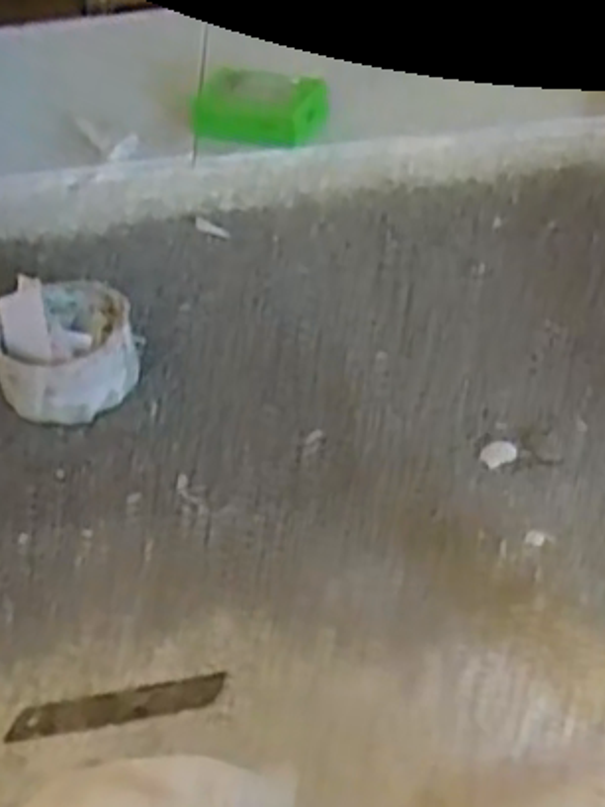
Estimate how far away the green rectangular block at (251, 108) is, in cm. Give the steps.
Edge pixels: (194, 99), (327, 117)
Actual size: about 10.7 cm
Apparent size = sqrt((327 - 194)^2 + (117 - 99)^2) = 134 px
Focal length: about 1120 px
Depth = focal length * actual size / apparent size = 1120 * 10.7 / 134 = 89.4 cm
